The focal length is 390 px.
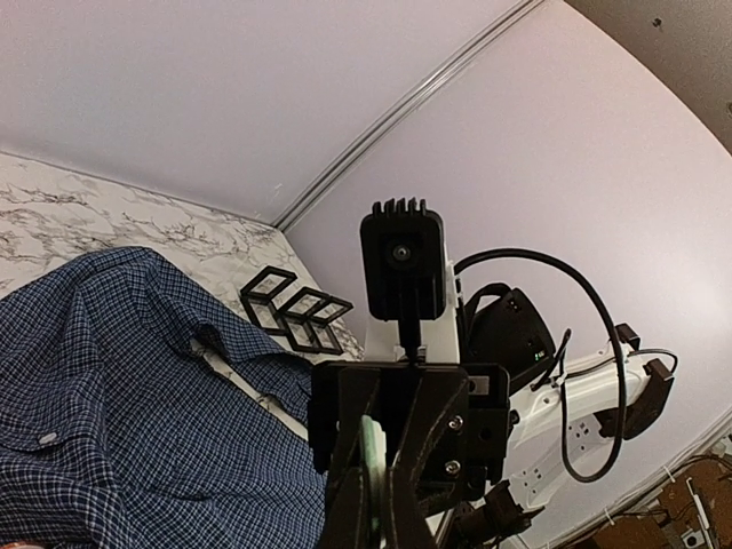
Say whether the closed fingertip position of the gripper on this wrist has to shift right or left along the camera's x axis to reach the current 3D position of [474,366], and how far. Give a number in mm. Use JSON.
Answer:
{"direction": "right", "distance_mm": 50}

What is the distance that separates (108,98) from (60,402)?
0.424m

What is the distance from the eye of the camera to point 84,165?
45.0cm

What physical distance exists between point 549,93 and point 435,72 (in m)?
0.273

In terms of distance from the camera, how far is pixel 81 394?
20.4cm

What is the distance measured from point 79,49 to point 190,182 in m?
0.342

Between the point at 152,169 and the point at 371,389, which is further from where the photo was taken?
the point at 152,169

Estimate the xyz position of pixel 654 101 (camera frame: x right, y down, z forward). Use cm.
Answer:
(63.1, -40.5, 64.1)

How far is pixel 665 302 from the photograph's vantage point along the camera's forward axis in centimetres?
62.9

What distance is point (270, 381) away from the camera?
48.6 cm

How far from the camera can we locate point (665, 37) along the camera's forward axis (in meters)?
1.238

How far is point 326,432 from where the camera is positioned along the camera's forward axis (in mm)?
192

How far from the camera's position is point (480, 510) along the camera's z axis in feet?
1.790

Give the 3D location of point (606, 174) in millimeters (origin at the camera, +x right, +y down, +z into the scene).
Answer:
(489, -226, 688)

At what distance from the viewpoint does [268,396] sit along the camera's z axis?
0.472 m

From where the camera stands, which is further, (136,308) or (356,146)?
(356,146)

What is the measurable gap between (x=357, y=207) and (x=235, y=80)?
0.432 m

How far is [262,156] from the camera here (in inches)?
28.42

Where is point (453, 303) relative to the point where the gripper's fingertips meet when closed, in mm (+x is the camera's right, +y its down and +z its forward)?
(40, -42, 104)

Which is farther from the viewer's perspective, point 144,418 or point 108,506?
point 144,418

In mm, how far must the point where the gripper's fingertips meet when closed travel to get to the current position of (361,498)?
19

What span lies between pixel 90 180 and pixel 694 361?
112.4 centimetres

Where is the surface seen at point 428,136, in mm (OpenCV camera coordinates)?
(126, -335, 842)

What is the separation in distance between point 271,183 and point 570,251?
2.134 ft

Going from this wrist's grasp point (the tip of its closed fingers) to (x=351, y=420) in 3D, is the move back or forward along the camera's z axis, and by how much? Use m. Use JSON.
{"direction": "forward", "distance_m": 0.047}

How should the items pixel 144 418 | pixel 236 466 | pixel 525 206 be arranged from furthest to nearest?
pixel 525 206 > pixel 236 466 > pixel 144 418

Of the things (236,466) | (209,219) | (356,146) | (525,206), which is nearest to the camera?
(236,466)
